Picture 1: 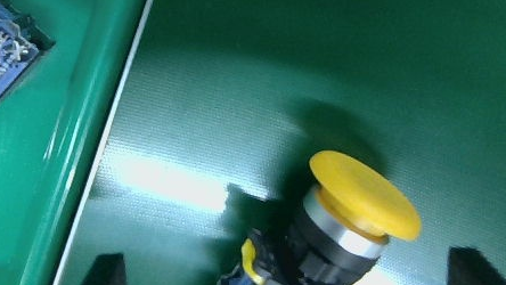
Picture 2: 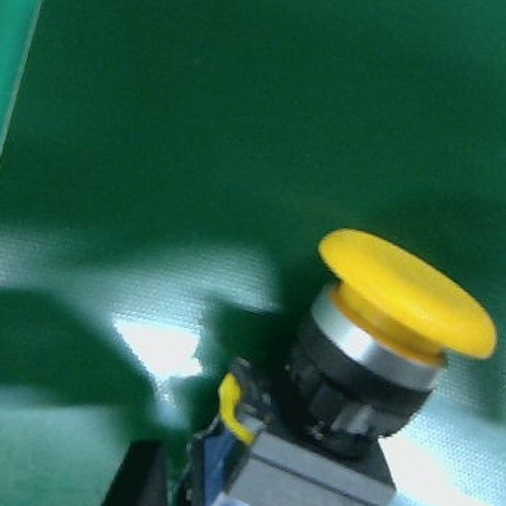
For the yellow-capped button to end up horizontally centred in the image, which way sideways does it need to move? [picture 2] left
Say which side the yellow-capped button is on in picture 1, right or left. right
